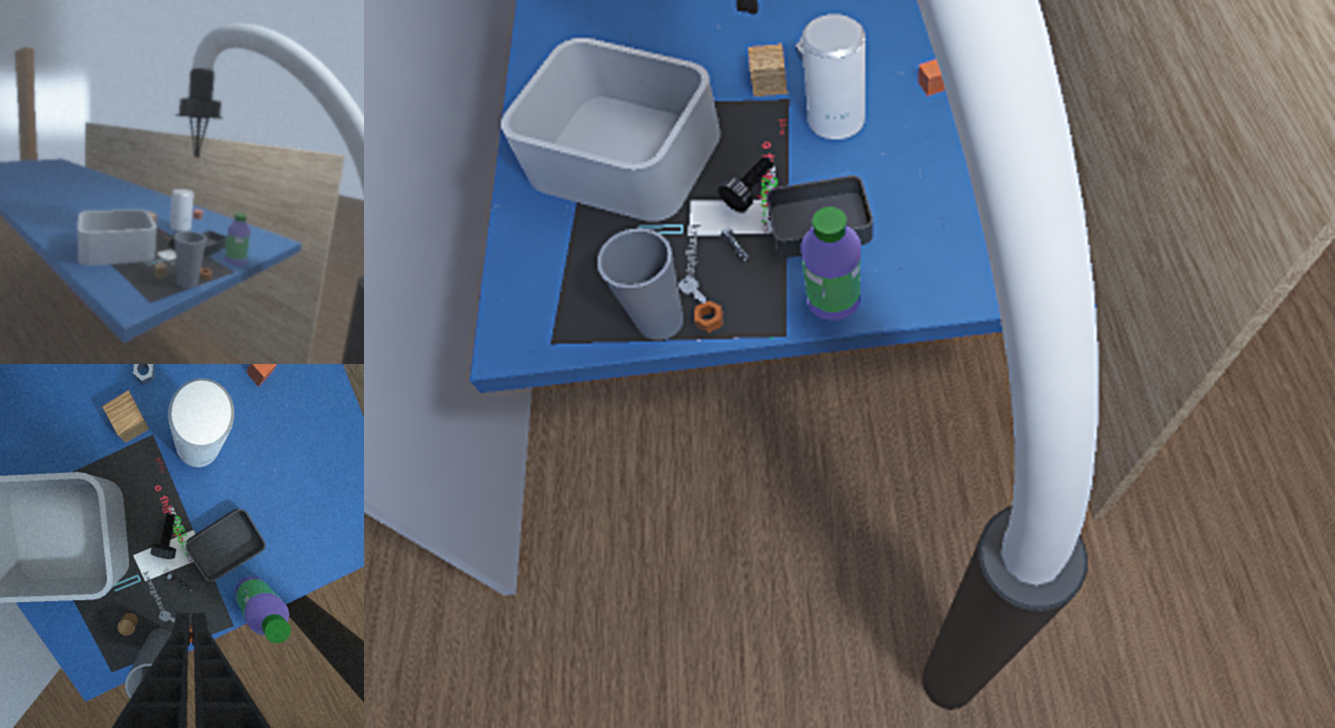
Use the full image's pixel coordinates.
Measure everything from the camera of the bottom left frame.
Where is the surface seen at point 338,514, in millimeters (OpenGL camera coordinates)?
(243, 50, -358)

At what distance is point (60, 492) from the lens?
36.8cm

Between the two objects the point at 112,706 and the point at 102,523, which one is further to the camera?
the point at 112,706

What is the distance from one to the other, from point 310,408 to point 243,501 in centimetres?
15.9

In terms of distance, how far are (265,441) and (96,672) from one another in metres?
0.478

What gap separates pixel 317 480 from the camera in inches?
13.82

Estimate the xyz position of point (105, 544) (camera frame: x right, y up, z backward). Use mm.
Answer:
(-96, 2, -299)

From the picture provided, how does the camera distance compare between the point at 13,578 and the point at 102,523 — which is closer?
the point at 102,523

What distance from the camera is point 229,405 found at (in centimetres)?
22.7

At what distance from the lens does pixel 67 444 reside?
14.08 inches

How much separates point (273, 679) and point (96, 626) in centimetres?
114.5

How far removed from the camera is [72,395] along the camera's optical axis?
0.346m

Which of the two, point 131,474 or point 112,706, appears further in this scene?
point 112,706

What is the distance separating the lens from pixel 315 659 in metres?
1.170

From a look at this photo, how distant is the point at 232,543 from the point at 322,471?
0.172 meters

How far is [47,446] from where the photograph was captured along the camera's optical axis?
1.180 ft

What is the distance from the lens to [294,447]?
34.4 centimetres
